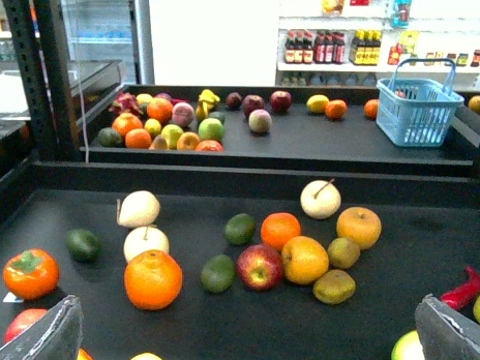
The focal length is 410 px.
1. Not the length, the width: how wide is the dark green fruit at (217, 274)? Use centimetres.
6.1cm.
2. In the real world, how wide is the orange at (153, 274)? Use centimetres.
9.6cm.
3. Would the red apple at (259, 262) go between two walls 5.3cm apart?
No.
